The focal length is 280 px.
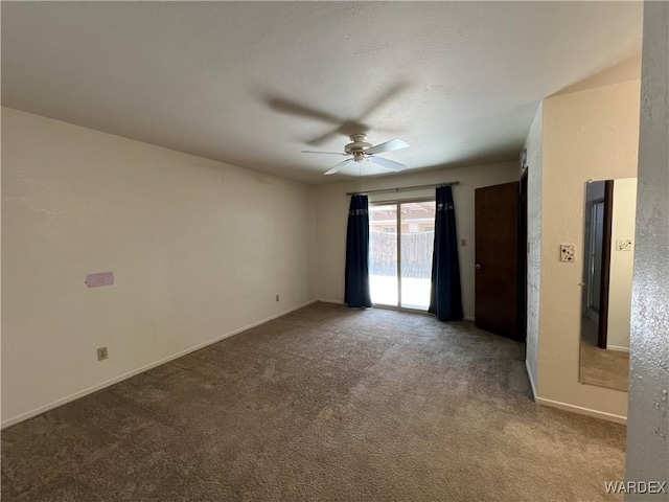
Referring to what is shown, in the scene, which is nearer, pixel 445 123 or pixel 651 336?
pixel 651 336

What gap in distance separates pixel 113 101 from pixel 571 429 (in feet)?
12.9

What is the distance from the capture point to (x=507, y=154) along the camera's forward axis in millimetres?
3510

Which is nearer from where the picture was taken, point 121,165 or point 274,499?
point 274,499

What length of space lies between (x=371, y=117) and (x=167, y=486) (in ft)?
9.23

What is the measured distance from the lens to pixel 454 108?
2168 millimetres

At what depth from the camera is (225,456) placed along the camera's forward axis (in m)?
1.72

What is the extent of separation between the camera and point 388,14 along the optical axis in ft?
4.03

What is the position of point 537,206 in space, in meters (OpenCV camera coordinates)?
(1.63, -0.36, 2.21)

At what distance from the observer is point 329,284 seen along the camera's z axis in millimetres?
5445

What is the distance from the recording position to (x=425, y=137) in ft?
9.31

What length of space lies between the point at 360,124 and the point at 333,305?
11.5 feet

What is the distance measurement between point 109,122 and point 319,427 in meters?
2.96

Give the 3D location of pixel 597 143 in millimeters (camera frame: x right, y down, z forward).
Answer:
(1815, -740, 1901)

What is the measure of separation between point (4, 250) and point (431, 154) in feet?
13.3

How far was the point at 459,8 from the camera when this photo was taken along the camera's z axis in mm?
1199

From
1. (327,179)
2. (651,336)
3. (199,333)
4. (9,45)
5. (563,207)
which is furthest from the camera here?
(327,179)

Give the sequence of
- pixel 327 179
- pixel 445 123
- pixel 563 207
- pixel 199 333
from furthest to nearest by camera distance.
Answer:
pixel 327 179, pixel 199 333, pixel 445 123, pixel 563 207

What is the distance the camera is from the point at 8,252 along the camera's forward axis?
79.4 inches

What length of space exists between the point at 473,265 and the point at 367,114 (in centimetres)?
299

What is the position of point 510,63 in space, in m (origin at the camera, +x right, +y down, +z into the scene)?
(1.02, -1.09, 1.59)

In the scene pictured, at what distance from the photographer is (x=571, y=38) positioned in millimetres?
1381
